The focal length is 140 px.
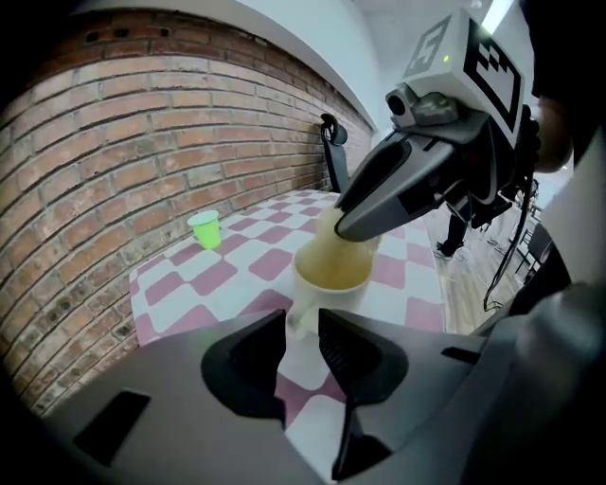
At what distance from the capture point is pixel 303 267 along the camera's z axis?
152 millimetres

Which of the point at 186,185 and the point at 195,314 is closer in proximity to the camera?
the point at 195,314

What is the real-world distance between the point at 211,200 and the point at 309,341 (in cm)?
47.3

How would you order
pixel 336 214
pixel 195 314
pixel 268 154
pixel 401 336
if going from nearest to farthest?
1. pixel 401 336
2. pixel 336 214
3. pixel 195 314
4. pixel 268 154

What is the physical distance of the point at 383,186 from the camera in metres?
0.090

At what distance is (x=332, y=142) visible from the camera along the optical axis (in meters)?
0.708

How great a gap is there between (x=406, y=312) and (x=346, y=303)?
0.137m

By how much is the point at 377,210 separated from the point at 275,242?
0.919 ft

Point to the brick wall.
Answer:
(115, 143)

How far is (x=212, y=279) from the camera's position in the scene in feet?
0.783

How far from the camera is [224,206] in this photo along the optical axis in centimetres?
45.8

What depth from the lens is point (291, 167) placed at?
0.691 m

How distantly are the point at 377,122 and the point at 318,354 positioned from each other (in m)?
2.842

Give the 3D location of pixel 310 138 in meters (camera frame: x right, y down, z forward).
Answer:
(0.038, -0.607, 0.747)

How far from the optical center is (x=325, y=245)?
0.135 m

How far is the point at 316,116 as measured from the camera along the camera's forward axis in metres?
0.734

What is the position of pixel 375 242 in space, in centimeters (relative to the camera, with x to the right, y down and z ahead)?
(6.6, 0.2, 12.5)

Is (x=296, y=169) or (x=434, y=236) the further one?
(x=434, y=236)
